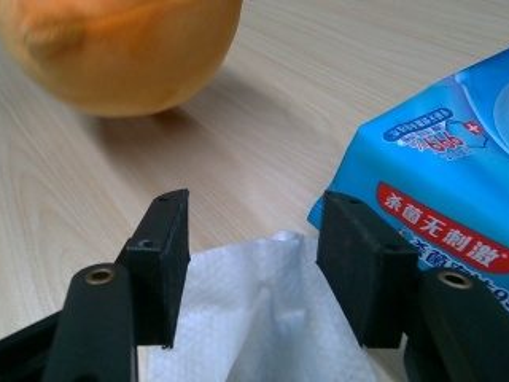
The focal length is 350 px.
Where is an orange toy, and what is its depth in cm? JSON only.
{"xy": [123, 56], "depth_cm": 16.6}
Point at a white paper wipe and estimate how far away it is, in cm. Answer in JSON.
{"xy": [264, 330], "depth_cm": 11.3}
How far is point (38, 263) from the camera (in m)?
0.185
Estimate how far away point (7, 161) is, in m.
0.247
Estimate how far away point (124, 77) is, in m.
0.174
